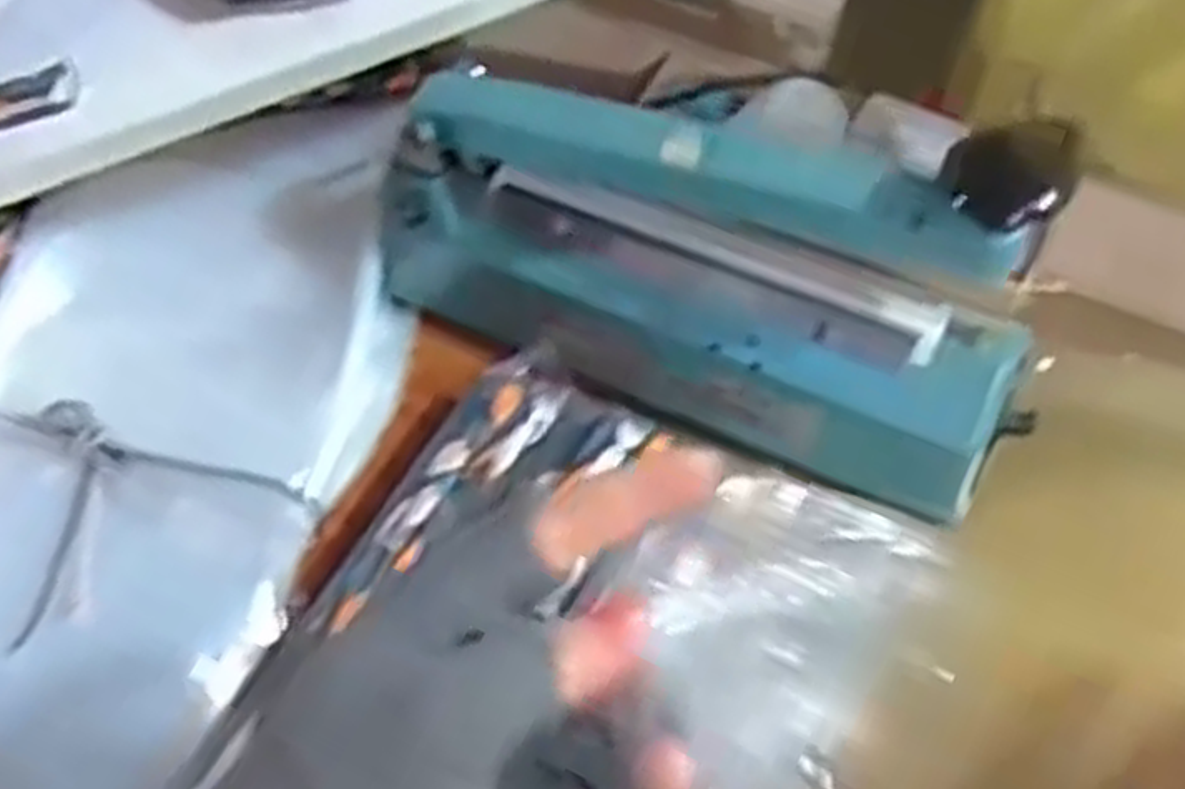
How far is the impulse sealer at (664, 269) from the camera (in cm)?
54.7
